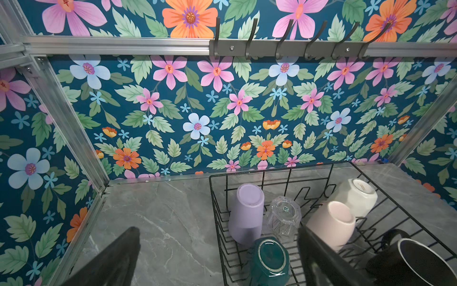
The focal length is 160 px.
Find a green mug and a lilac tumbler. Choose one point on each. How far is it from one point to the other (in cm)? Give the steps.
Green mug: pixel (269, 264), depth ≈ 26.4 cm
Lilac tumbler: pixel (246, 215), depth ≈ 34.0 cm
Difference across the image ≈ 5.2 cm
Depth difference = 34.0 - 26.4 = 7.6 cm
Distance = sqrt(difference across the image^2 + depth difference^2) = sqrt(5.2^2 + 7.6^2) = 9.2 cm
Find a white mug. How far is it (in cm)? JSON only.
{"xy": [354, 193], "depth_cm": 38.1}
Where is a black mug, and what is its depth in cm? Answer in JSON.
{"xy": [408, 264], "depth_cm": 28.4}
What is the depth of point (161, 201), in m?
0.507
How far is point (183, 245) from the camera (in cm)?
41.1
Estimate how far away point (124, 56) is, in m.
0.385
